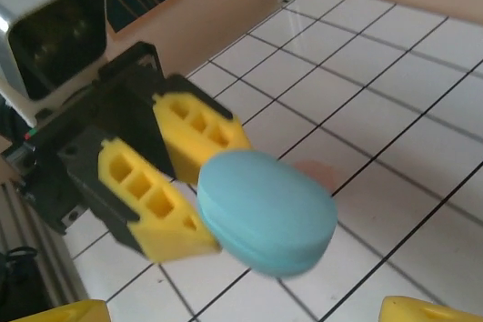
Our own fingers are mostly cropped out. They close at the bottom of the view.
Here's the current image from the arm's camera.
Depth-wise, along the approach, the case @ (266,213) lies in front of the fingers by 0.043 m.
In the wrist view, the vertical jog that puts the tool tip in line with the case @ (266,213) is 0.005 m up.
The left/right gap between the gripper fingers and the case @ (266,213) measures 0.008 m to the right.
